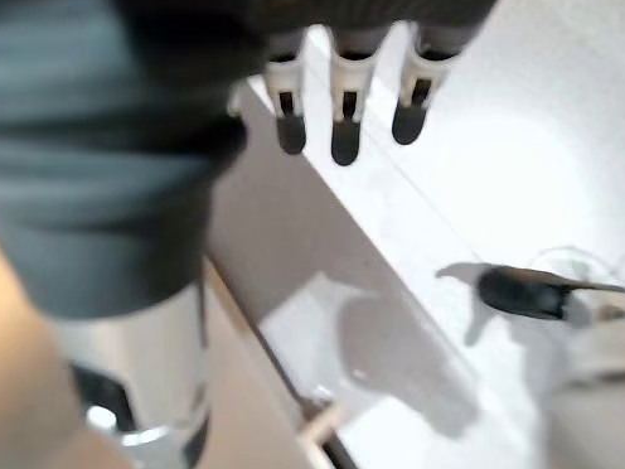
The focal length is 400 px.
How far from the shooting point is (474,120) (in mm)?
689

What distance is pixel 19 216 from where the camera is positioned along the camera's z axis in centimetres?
5.6

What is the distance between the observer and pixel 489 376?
0.668 metres

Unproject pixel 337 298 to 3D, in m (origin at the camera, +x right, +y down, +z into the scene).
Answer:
(0.047, 0.122, 0.760)

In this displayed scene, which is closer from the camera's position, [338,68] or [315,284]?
[338,68]

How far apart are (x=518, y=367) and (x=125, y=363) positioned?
0.711m

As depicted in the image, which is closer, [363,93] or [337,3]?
[337,3]

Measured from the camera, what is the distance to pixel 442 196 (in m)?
0.699

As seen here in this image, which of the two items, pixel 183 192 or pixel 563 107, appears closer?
pixel 183 192

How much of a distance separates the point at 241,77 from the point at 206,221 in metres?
0.026

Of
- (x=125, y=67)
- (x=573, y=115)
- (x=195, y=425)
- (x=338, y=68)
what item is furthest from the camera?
(x=573, y=115)

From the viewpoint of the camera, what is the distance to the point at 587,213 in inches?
24.96

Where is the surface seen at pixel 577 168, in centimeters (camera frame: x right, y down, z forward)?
(40.6, -10.1, 64.1)

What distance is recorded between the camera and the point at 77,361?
2.96 inches

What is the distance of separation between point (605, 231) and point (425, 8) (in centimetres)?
68.9

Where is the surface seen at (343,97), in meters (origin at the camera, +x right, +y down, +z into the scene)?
(0.012, -0.055, 0.164)

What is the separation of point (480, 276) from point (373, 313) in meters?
0.195

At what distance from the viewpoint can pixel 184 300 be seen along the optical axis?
3.03 inches

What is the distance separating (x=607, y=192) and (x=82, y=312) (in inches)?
29.29

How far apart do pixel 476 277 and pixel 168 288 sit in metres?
0.675

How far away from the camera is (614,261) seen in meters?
0.621

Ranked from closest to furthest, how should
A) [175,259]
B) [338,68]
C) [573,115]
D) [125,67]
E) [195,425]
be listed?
[125,67] → [175,259] → [195,425] → [338,68] → [573,115]

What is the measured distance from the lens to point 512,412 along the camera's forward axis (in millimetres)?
657
